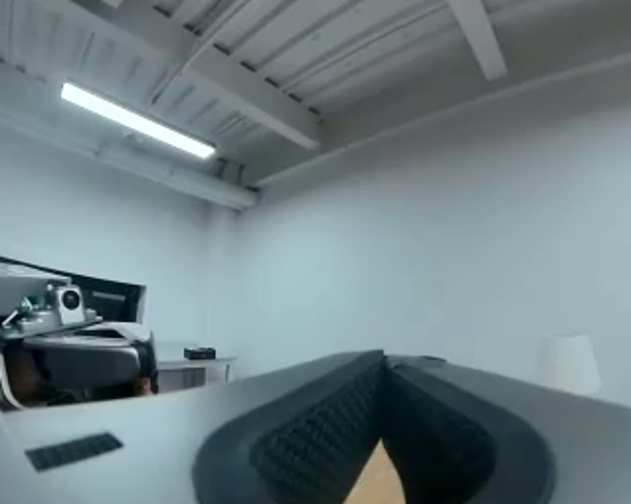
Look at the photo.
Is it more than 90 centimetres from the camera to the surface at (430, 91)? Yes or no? Yes.
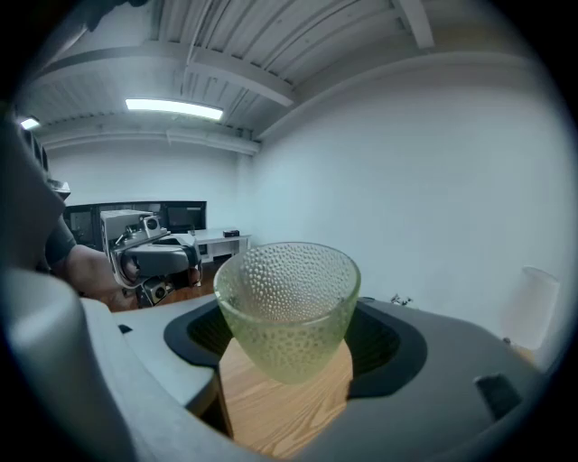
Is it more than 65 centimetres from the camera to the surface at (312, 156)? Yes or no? Yes.
